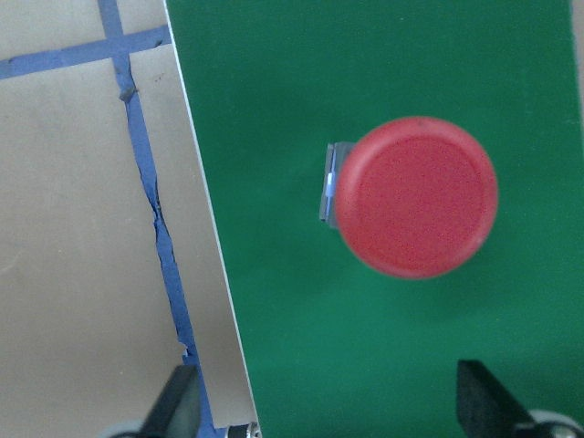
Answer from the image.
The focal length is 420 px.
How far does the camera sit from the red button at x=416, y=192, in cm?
12.5 cm.
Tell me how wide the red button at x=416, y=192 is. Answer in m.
0.049 m.
